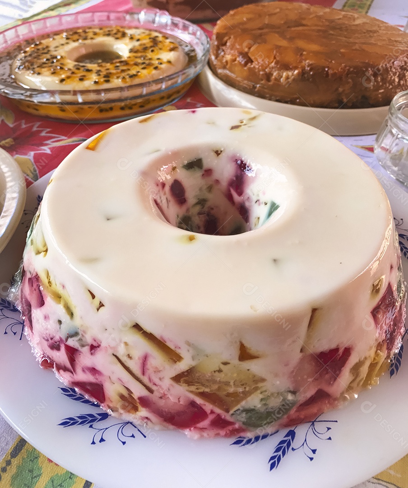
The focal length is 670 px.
farther from camera: the point at (242, 145) than the red fruit piece in gelatin seen at (174, 412)? Answer: Yes
Camera distance of the point at (234, 215) in millimetres? A rough figure will do. Answer: Around 456 mm
What's the range from the camera to the point at (253, 350) in millimetres? A rough figure will do. Answer: Around 348 mm
Tell me the distance between the camera and the point at (95, 316). [millimetres] A rough figure will do. Answer: Around 361 mm
how far between the point at (242, 145) and the point at (253, 350)
[millimetres] A rough figure will do. Answer: Around 151 mm
